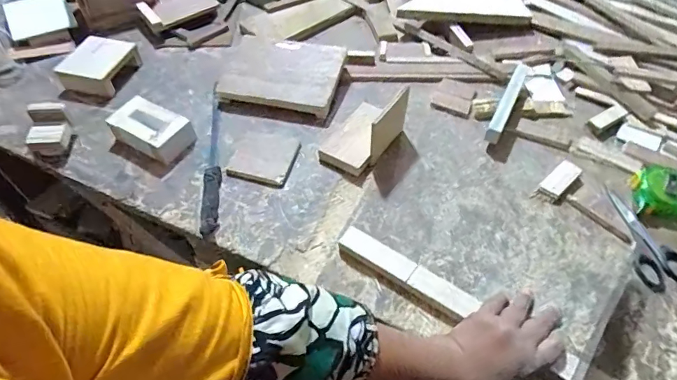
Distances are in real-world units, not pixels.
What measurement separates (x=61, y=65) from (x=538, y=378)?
2.873 ft

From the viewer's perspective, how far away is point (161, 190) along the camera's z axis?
618 mm

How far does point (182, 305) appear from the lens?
0.257 m

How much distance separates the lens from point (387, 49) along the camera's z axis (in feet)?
2.617

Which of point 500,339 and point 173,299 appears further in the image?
point 500,339

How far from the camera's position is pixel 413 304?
20.23 inches

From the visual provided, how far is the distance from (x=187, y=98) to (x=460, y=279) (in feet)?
1.671

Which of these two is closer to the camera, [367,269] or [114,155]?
[367,269]

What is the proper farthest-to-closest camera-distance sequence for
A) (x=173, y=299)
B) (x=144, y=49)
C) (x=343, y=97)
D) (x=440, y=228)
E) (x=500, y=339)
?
(x=144, y=49) → (x=343, y=97) → (x=440, y=228) → (x=500, y=339) → (x=173, y=299)

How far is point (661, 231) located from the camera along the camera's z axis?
57.2 centimetres

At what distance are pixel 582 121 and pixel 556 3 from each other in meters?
0.345

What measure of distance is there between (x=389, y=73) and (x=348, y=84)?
0.075m

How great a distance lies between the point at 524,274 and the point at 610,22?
62.1 cm

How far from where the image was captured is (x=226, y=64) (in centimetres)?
76.8

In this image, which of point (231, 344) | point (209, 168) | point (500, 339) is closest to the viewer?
point (231, 344)

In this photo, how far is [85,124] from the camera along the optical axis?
71.2cm

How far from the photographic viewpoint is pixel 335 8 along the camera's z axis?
2.877 ft

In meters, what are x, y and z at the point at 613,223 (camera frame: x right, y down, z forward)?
(0.352, 0.042, 0.579)

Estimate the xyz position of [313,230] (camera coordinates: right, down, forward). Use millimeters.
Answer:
(-32, 51, 575)

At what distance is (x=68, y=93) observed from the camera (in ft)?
2.522

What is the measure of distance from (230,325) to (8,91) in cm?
73.0

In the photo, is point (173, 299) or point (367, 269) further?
point (367, 269)

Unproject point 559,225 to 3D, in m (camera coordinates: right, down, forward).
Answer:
(0.282, 0.046, 0.576)
